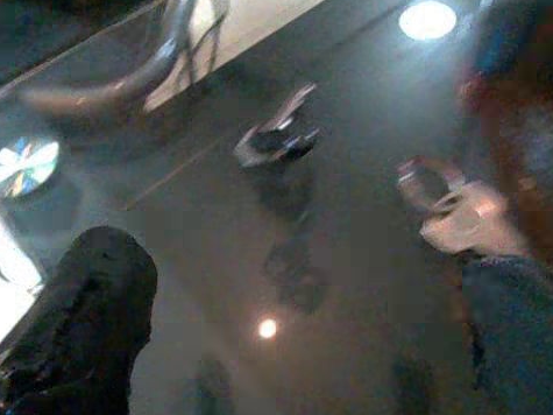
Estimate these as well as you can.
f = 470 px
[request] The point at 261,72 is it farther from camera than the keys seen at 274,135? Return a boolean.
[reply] True
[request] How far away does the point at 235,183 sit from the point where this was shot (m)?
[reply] Roughly 0.184 m
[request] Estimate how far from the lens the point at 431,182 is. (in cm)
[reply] Roughly 16.7 cm
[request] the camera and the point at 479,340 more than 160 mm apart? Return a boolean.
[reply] False
